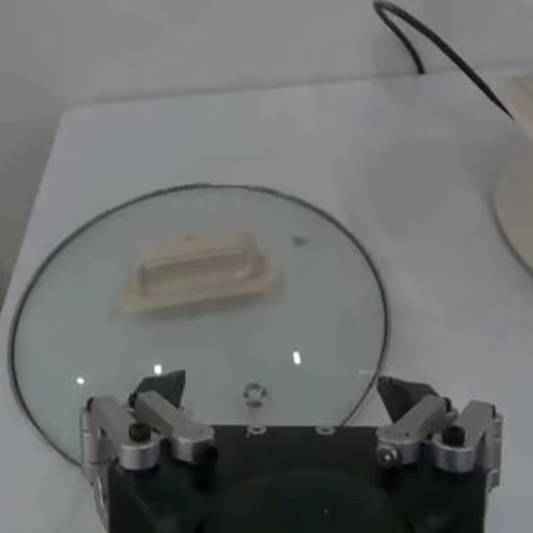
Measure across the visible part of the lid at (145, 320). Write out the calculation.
True size ≈ 27.5 cm
Opposite edges: (12, 338), (382, 288)
Apparent size = √((382 - 12)² + (338 - 288)²) = 373 px
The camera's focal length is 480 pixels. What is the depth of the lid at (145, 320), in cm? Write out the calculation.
Distance from the camera = focal length · true size / apparent size = 480 · 27.5 / 373 = 35.4 cm
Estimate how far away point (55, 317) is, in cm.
35.0
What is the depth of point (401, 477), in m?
0.140
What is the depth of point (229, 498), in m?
0.127
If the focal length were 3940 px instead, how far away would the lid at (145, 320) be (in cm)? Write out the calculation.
Distance from the camera = focal length · true size / apparent size = 3940 · 27.5 / 373 = 290.5 cm
